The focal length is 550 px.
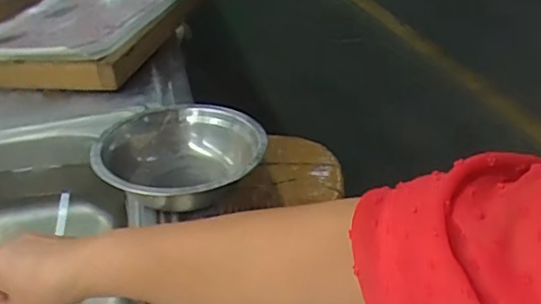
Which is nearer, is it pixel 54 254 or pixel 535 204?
pixel 535 204

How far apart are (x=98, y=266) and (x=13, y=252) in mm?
85

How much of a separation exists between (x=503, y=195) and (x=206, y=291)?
19.5 centimetres

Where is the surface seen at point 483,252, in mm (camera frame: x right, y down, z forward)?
(92, 43, 236)

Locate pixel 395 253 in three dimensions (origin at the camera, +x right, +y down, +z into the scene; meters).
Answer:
(0.061, 0.049, 0.267)

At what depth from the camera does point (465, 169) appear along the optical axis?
0.880 feet

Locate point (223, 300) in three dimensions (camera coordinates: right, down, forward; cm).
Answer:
(-3.0, 9.5, 35.2)

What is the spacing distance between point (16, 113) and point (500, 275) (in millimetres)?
731

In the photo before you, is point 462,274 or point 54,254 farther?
point 54,254

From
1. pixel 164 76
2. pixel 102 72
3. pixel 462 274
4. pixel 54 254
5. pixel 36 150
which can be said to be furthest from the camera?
pixel 164 76

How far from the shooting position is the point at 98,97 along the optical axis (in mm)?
777

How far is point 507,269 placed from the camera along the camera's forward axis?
228 mm

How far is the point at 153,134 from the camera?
596 mm

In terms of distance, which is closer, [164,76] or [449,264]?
[449,264]

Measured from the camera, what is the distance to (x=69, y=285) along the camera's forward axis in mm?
391

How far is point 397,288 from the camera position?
0.267 metres

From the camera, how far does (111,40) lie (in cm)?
87.8

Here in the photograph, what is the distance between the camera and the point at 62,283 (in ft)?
1.285

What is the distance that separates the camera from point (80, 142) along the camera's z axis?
69.7cm

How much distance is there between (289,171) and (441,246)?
0.833 metres

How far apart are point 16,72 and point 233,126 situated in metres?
0.400

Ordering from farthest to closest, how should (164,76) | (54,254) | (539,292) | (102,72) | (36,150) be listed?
(164,76), (102,72), (36,150), (54,254), (539,292)

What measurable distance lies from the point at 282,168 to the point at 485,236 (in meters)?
0.837
